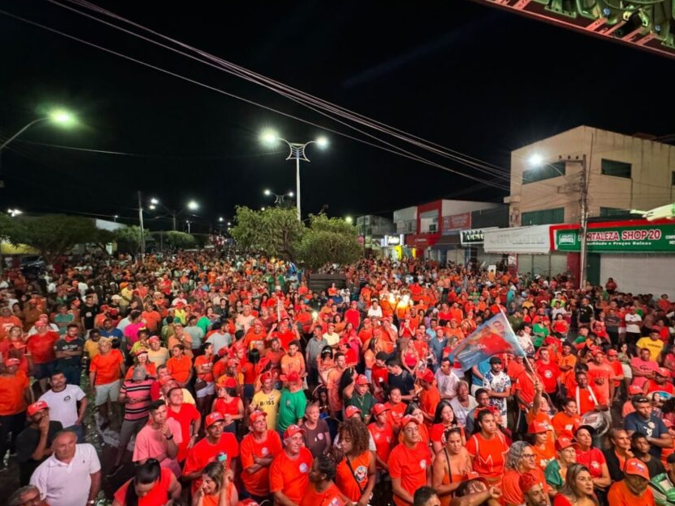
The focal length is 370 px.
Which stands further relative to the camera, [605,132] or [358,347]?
[605,132]

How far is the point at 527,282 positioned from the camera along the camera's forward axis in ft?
70.9

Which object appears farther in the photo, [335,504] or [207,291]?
[207,291]

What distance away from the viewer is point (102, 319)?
8873 millimetres

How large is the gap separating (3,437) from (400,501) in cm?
559

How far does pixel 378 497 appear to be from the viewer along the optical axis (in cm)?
472

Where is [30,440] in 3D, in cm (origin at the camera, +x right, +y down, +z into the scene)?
(-342, 211, 446)

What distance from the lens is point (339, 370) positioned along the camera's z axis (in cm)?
621

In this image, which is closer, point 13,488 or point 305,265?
point 13,488

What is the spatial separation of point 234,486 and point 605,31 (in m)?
6.03

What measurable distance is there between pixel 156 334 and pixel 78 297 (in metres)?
6.27

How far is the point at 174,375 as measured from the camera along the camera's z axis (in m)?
6.37

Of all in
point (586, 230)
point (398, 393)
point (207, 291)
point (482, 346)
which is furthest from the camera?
point (586, 230)

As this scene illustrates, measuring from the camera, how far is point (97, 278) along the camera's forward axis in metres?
19.3

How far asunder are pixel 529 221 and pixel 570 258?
5.65m

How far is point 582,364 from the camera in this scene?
19.5ft

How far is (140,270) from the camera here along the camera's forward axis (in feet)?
75.7

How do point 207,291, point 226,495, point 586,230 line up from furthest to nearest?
point 586,230, point 207,291, point 226,495

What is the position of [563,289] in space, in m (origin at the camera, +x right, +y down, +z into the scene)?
(10.50, 1.72, 16.64)

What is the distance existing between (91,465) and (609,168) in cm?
2894

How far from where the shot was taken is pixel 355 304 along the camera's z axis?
11.7 meters

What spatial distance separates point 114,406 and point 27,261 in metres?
35.0

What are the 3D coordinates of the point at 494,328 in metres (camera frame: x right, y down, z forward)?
(2.53, 1.22, 5.84)
